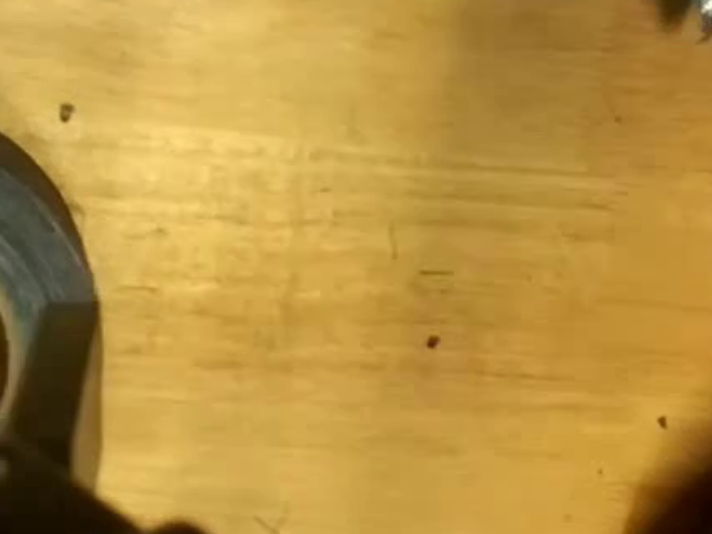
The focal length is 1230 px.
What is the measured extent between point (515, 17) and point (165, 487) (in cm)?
18.9

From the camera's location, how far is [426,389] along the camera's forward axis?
1.381 ft

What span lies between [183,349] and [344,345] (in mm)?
53

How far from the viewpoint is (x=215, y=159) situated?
1.232 feet

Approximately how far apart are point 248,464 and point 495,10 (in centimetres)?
16.7

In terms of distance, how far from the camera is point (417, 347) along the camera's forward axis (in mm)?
415

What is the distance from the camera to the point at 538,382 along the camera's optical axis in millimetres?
432

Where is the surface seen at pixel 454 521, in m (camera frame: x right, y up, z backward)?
(0.033, -0.088, -0.440)

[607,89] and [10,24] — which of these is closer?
[10,24]

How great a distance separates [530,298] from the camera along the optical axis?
1.382 feet

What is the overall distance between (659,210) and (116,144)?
18.3cm

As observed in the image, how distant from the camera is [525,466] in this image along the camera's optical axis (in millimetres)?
441

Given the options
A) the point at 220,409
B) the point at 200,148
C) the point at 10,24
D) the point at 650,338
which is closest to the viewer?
the point at 10,24

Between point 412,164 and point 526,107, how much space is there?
0.041 metres

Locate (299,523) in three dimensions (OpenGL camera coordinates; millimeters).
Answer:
(-20, -86, -423)

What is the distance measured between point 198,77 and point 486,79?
92mm

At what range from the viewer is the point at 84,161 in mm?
364

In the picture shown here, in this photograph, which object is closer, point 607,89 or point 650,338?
point 607,89

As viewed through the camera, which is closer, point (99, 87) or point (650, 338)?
point (99, 87)

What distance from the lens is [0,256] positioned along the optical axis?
318 mm

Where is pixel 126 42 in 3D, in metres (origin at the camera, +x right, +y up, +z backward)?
(-0.068, 0.067, -0.357)

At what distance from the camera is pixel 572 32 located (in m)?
0.395

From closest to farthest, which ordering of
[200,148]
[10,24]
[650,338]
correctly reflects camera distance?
[10,24] < [200,148] < [650,338]
